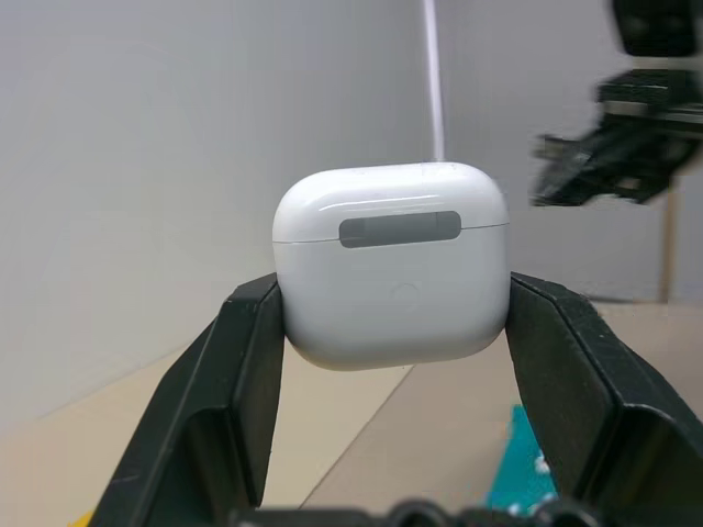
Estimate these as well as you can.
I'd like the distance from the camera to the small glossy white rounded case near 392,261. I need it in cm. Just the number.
8.8
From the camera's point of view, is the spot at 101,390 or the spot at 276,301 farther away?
spot at 101,390
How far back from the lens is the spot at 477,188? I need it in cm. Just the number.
8.7
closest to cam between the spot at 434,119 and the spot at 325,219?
spot at 325,219
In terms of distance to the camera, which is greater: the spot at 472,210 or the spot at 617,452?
spot at 472,210
